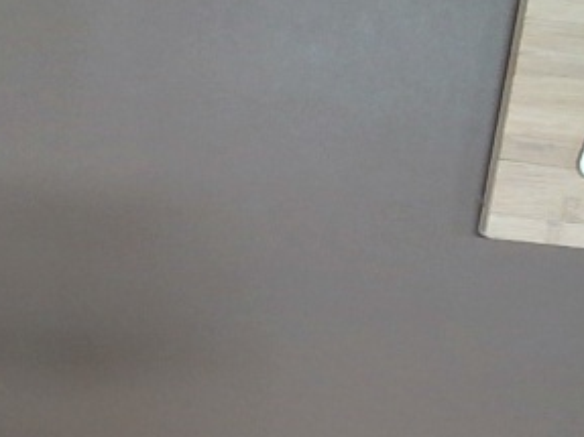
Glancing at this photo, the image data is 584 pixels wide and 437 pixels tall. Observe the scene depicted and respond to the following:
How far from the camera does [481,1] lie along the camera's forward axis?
57.0 centimetres

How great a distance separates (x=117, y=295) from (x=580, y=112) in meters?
0.349

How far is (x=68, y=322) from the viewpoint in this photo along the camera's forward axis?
57.4 centimetres

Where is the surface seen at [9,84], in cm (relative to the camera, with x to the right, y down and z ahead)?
(-19.8, -9.4, 54.9)

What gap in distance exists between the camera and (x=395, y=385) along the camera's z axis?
0.602m

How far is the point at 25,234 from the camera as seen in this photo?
0.563m

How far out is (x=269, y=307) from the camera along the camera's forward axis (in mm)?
586

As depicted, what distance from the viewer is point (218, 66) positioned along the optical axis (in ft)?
1.837

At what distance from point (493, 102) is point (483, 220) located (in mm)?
82

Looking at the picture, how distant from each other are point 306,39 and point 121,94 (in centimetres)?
13.3

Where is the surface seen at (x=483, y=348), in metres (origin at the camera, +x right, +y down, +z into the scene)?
(0.143, 0.099, 0.604)

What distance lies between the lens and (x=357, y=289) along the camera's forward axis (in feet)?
1.935

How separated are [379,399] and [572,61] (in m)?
0.272

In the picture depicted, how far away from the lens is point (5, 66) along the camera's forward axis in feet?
1.794

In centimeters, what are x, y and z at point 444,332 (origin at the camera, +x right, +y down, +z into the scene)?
(11.3, 8.6, 60.0)

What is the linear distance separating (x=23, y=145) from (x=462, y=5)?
31.8cm

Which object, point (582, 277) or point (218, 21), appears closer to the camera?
point (218, 21)

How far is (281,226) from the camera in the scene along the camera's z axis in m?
0.579

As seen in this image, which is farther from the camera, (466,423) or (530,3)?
(466,423)

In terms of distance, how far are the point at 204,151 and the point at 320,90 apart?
0.091 metres

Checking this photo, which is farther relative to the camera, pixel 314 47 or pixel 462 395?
pixel 462 395
